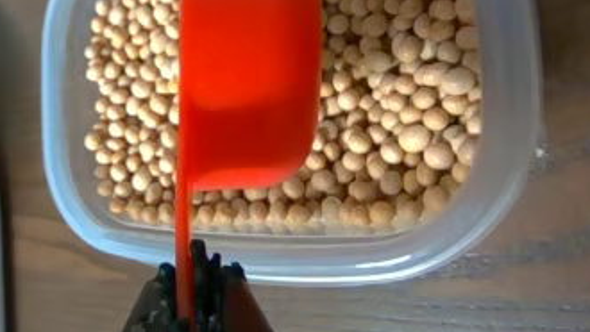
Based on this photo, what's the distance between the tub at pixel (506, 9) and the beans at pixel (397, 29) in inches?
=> 1.3in.
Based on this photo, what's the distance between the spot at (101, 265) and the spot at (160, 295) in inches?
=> 8.7in.
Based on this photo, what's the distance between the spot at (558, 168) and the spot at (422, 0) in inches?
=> 2.9in.
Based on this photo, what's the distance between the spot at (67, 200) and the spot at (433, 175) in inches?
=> 4.8in.
